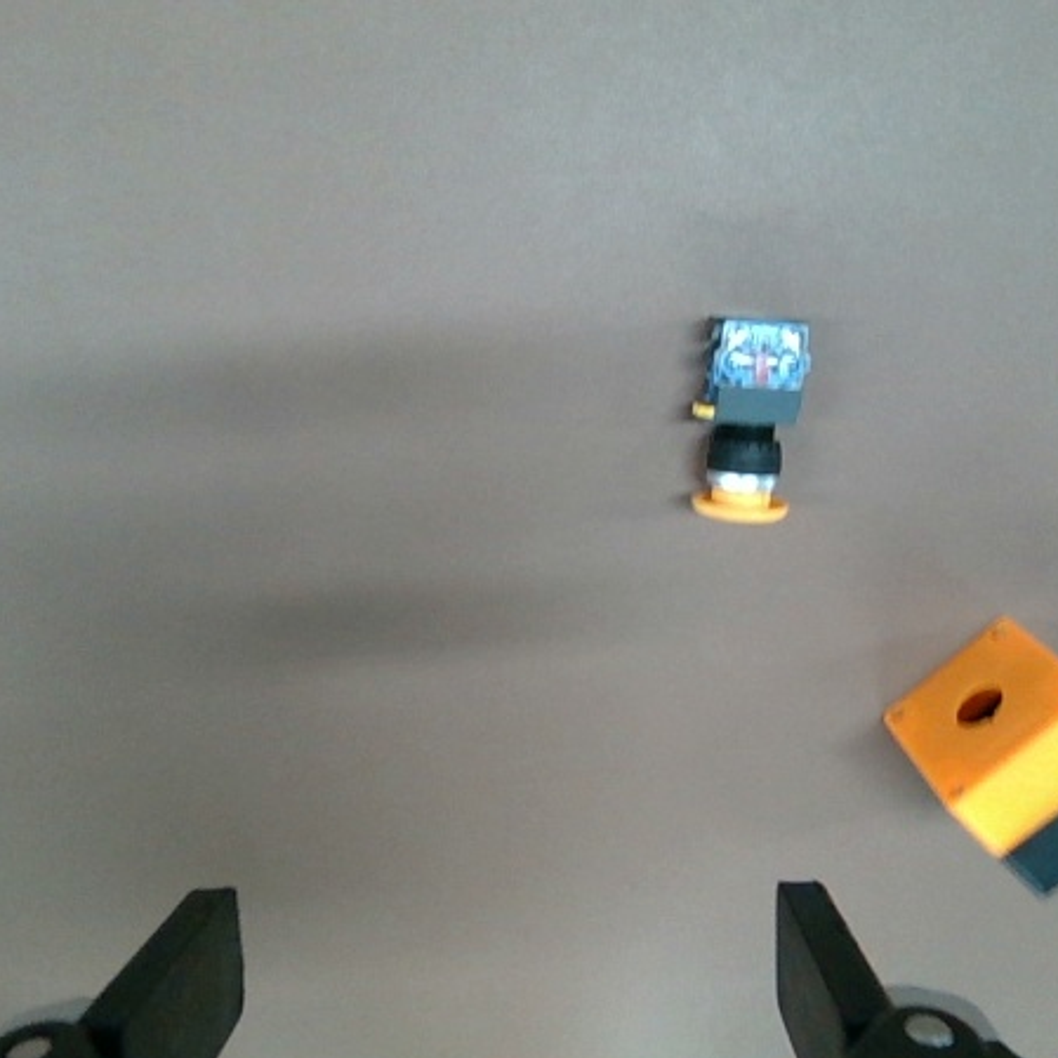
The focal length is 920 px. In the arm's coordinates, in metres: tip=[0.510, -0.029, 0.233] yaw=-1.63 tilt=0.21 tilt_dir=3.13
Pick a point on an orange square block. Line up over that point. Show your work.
Orange square block: pixel (1023, 752)
Spot straight below the gripper: (530, 536)
Gap right in the image: about 0.183 m
Gap up in the image: about -0.067 m
Image right, in the arm's axes = (cos(yaw), sin(yaw)) = (cos(-1.63), sin(-1.63)) = (-0.059, -0.998)
Image up, in the arm's axes = (-sin(yaw), cos(yaw)) = (0.998, -0.059)
Move = gap right * image right + gap up * image up = 0.183 * (-0.059, -0.998) + (-0.067) * (0.998, -0.059) = (-0.078, -0.179) m
New position = tip + move = (0.510, -0.029) + (-0.078, -0.179) = (0.432, -0.208) m
Length of the move = sqrt((-0.078)^2 + (-0.179)^2) = 0.195 m
Lined up to begin with (within 0.02 m)? 0.195 >= 0.02, so no
